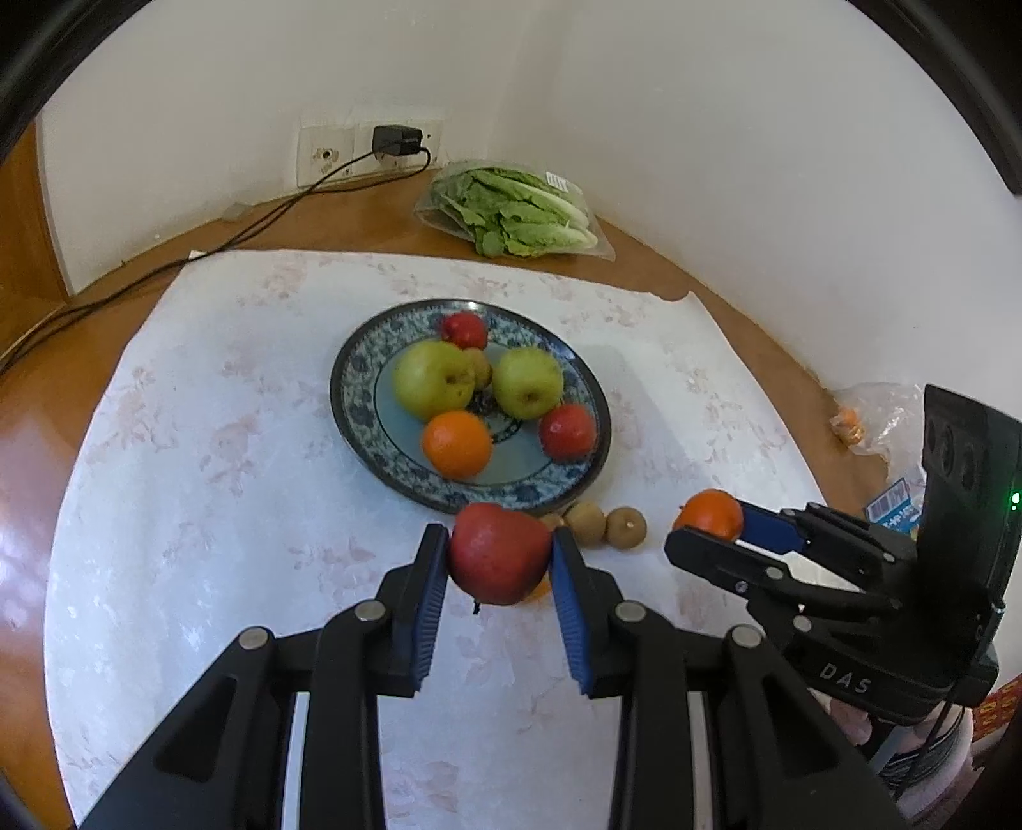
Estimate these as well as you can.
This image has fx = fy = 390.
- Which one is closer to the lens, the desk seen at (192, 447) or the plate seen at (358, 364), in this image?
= desk
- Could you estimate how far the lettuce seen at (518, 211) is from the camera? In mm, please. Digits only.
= 379
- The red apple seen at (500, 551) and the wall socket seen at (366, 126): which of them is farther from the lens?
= wall socket
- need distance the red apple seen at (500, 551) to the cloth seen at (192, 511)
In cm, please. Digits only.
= 16.6
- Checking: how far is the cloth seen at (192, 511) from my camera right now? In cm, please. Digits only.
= 15.5
